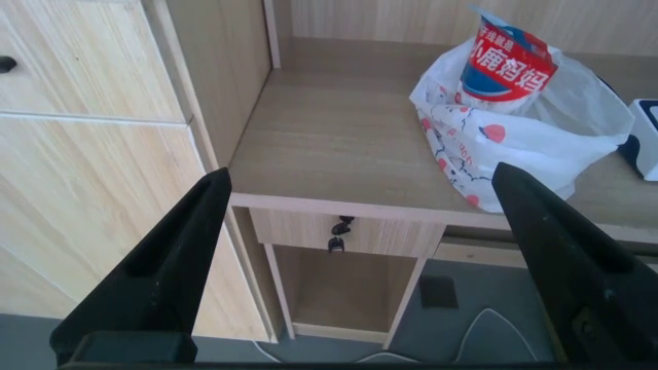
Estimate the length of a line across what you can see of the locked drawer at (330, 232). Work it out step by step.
Actual size ~ 28.2 cm
Edges: (254, 226), (439, 241)
Size in the image = sqrt((439 - 254)**2 + (241 - 226)**2) = 186 px
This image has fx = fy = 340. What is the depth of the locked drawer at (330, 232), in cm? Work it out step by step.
Depth = focal length * actual size / size in the image = 340 * 28.2 / 186 = 51.5 cm
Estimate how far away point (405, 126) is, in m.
0.541
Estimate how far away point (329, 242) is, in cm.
49.1
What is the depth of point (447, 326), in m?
1.038
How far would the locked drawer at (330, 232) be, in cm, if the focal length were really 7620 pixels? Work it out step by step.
Depth = focal length * actual size / size in the image = 7620 * 28.2 / 186 = 1155.3 cm
